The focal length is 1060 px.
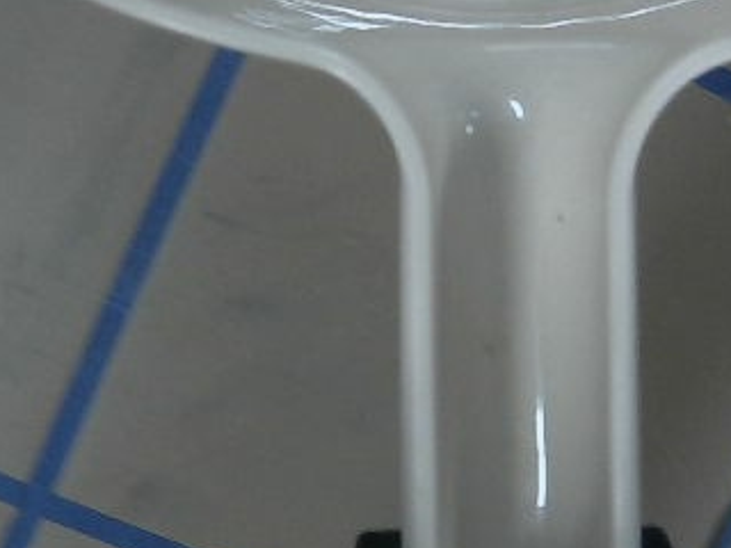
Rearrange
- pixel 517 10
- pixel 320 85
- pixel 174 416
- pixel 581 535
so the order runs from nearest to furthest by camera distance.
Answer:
pixel 581 535, pixel 517 10, pixel 320 85, pixel 174 416

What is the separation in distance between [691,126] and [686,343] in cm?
7.3

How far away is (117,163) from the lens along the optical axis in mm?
339

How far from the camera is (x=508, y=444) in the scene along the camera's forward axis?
0.14m

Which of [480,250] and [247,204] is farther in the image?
[247,204]

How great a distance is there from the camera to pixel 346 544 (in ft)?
1.21

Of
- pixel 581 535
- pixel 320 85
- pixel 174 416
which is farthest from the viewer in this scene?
pixel 174 416

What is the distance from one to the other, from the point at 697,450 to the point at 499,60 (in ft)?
0.82

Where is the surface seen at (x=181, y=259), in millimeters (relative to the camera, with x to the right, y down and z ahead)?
(-59, -5, 346)

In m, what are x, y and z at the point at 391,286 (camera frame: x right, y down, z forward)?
(0.009, 0.004, 0.348)

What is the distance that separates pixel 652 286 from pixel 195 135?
15.6 centimetres

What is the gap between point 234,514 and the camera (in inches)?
14.37

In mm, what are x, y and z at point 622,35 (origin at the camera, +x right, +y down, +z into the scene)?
(37, -35, 150)

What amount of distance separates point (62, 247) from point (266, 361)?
0.07 meters

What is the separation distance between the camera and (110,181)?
1.116ft

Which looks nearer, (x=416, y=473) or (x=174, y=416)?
(x=416, y=473)

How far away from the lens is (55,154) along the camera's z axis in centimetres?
33.8

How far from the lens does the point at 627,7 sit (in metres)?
0.18

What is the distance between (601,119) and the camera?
139 millimetres

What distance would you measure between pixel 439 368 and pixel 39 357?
0.24 meters

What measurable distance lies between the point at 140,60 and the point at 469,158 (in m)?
0.21

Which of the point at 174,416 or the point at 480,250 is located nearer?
the point at 480,250

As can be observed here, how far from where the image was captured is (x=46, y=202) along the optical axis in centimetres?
34.1
